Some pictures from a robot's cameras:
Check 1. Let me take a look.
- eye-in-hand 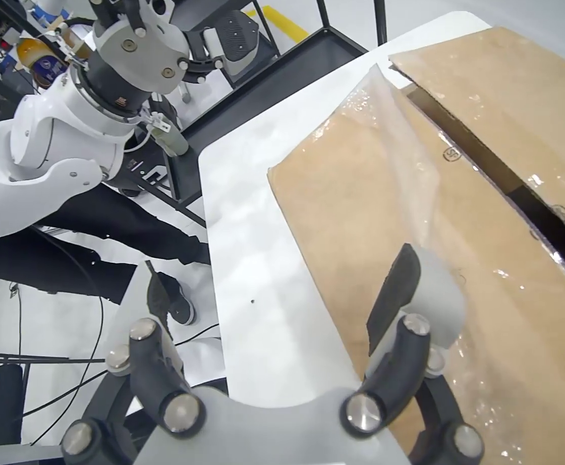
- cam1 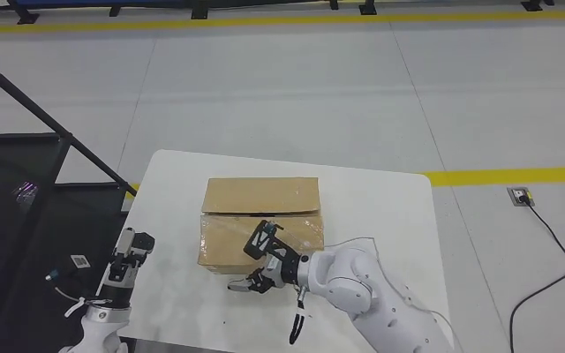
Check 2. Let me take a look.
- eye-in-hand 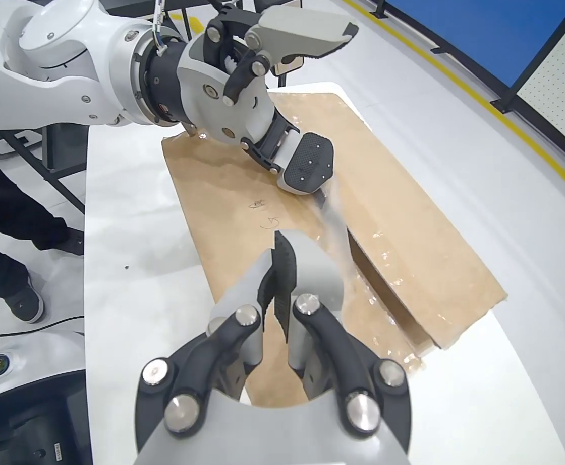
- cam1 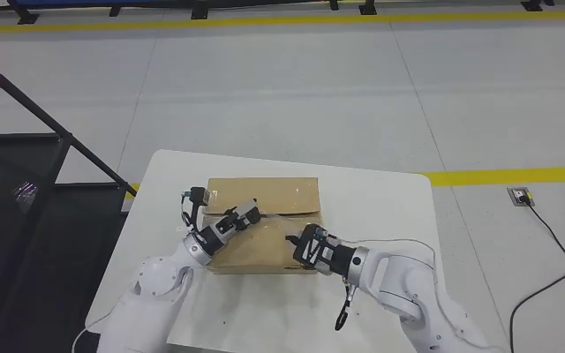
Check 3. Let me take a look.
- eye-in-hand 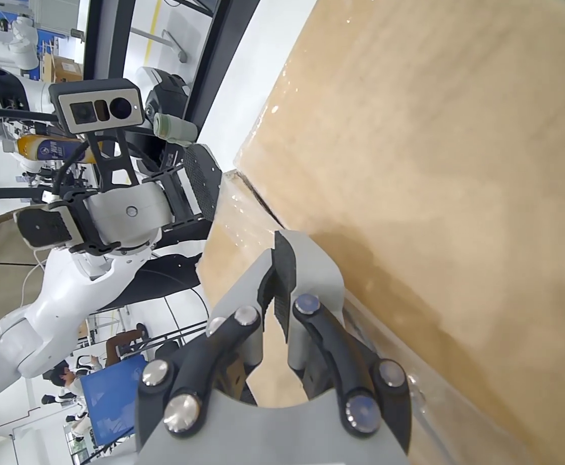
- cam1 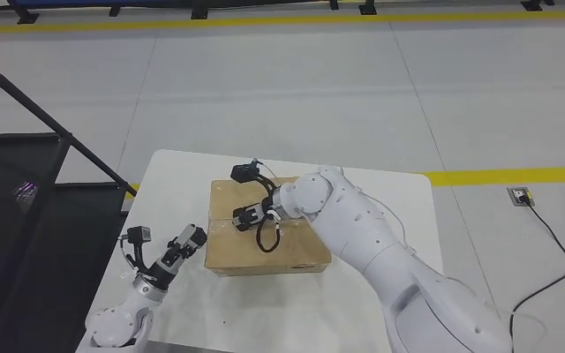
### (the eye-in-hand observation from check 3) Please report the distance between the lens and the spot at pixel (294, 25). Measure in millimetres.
314 mm

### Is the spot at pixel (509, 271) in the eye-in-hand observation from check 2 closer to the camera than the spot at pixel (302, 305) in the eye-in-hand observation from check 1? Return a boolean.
false

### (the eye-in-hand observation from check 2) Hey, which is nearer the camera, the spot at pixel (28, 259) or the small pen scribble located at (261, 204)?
the small pen scribble located at (261, 204)

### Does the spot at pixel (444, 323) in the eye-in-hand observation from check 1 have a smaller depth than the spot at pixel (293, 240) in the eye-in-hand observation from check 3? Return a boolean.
true

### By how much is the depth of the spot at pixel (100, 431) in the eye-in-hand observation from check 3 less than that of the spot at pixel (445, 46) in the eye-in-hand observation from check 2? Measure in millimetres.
982 mm

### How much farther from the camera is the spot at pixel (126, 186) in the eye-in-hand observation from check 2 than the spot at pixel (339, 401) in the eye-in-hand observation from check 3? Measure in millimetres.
369 mm

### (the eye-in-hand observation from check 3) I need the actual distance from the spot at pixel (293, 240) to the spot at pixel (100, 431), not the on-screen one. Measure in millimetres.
1378 mm

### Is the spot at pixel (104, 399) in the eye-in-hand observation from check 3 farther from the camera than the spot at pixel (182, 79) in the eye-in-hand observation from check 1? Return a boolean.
true

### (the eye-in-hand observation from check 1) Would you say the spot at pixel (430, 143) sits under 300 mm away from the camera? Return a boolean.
true

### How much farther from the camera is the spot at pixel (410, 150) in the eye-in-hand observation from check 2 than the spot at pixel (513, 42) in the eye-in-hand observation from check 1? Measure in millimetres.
1227 mm

